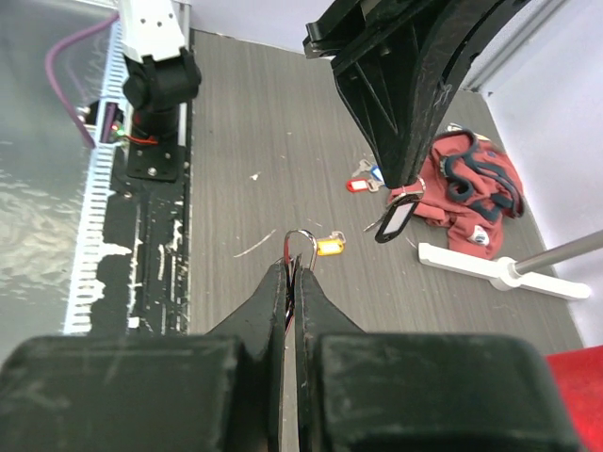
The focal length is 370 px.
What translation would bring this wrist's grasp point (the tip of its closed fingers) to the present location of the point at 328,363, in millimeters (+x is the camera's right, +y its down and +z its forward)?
(5, -4, -112)

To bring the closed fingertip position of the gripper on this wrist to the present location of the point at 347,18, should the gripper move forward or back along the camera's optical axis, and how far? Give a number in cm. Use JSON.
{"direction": "forward", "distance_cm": 3.5}

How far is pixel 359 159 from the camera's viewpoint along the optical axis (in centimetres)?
69.0

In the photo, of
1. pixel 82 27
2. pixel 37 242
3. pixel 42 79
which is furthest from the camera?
pixel 82 27

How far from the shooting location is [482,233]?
0.657 m

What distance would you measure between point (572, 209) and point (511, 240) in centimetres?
13.9

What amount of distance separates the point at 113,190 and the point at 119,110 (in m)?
0.144

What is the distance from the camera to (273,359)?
6.0cm

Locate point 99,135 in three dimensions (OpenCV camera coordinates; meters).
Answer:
(-0.289, -0.140, 0.539)

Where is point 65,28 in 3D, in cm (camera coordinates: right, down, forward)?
(-37.9, -33.1, 60.0)

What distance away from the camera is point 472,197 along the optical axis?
65.2cm

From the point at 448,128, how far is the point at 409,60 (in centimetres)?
65.1

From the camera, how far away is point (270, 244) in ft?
1.824

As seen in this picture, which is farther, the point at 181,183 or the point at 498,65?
the point at 498,65

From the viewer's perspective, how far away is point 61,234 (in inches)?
18.23

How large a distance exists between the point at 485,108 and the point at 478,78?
0.311ft

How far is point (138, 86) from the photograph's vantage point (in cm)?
45.1

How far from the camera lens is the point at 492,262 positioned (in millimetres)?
651

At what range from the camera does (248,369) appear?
4.5 cm

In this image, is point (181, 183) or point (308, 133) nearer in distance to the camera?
point (181, 183)

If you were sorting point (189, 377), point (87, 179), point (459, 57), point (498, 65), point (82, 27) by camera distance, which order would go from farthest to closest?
point (498, 65)
point (82, 27)
point (87, 179)
point (459, 57)
point (189, 377)

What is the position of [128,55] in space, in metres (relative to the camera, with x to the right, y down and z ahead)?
(-0.201, -0.210, 0.439)

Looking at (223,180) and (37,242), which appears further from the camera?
(223,180)

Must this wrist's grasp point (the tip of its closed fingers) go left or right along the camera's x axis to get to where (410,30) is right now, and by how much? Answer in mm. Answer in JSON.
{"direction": "right", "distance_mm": 55}

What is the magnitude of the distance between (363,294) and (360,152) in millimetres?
278

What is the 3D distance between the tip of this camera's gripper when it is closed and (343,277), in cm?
43.2
